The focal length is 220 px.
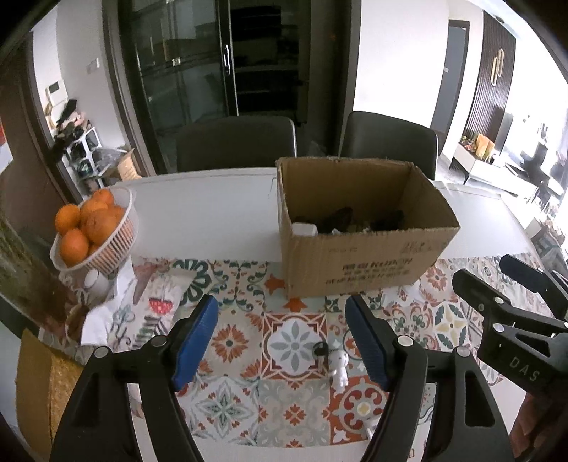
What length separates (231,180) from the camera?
20.79 inches

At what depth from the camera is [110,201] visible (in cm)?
40.6

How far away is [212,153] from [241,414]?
622 millimetres

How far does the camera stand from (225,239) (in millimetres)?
402

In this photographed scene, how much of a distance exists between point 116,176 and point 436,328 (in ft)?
6.174

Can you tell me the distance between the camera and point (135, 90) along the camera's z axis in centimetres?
98.8

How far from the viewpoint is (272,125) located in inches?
21.11

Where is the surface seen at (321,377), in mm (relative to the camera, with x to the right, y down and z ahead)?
(53, 180, 248)

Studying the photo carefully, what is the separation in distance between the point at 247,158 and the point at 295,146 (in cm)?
14.0

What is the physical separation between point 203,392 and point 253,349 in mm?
97

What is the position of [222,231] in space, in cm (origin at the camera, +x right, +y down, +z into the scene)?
(-11.5, -1.9, 41.4)

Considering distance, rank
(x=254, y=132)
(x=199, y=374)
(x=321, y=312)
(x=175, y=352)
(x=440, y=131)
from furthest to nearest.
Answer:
(x=440, y=131), (x=254, y=132), (x=321, y=312), (x=199, y=374), (x=175, y=352)

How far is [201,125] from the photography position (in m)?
0.547

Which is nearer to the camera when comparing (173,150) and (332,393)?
(332,393)

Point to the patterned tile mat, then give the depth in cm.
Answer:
(230,340), 28.2 cm

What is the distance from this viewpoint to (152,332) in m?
0.245

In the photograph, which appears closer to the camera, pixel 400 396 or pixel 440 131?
pixel 400 396

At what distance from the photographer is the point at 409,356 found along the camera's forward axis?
2.45 inches
